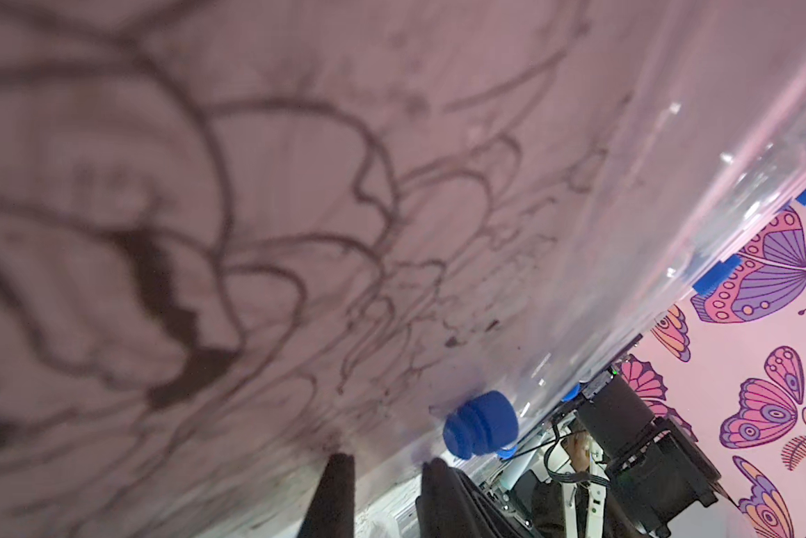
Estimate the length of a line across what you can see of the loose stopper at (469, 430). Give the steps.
Physical span ~ 2.3 cm
Edges: (443, 439), (516, 415)
Span in the image = sqrt((516 - 443)**2 + (439 - 415)**2) = 77 px
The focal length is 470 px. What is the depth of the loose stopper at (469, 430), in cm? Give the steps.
Distance from the camera = focal length * physical span / span in the image = 470 * 2.3 / 77 = 14.0 cm
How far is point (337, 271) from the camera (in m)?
0.045
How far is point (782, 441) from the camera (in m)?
0.633
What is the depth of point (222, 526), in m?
0.082
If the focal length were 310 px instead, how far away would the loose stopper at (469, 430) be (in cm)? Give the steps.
Distance from the camera = focal length * physical span / span in the image = 310 * 2.3 / 77 = 9.3 cm
